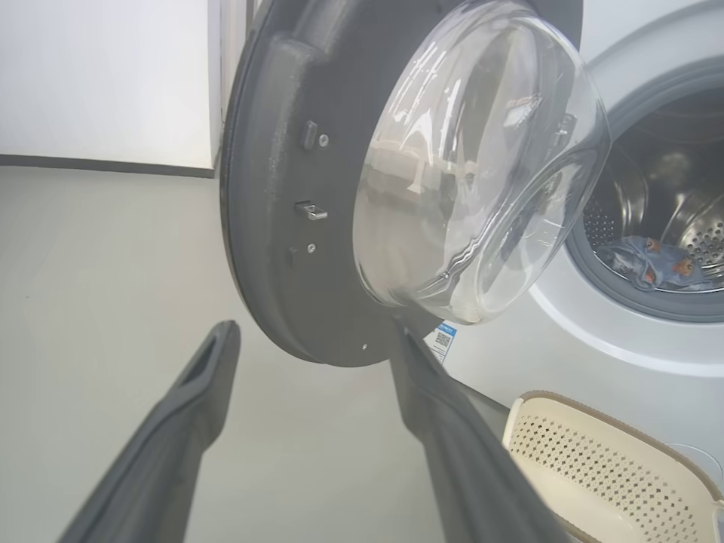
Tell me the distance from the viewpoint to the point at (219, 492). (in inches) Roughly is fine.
~18 in
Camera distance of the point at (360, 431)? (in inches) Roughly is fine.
~24 in
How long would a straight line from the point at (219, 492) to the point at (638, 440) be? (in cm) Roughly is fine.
~58 cm
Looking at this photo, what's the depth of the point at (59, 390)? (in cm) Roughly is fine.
~53 cm
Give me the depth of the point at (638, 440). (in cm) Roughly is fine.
~55 cm
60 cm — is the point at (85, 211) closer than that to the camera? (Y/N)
N
